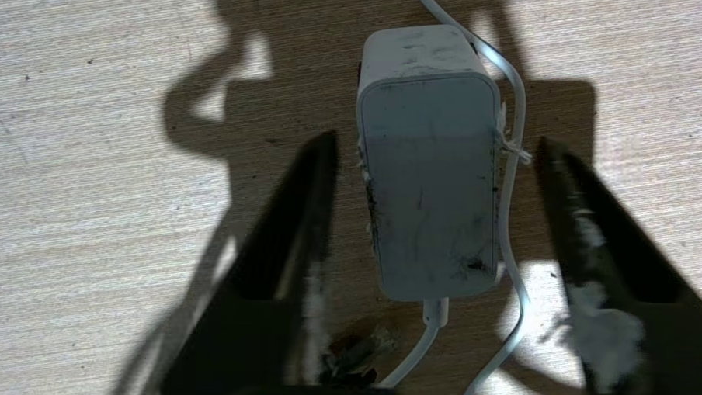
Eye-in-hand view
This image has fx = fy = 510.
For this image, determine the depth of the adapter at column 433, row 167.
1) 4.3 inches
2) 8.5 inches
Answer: 1
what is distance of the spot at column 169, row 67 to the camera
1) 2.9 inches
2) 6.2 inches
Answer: 2
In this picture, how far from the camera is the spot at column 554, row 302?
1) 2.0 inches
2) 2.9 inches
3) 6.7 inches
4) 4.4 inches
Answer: 3
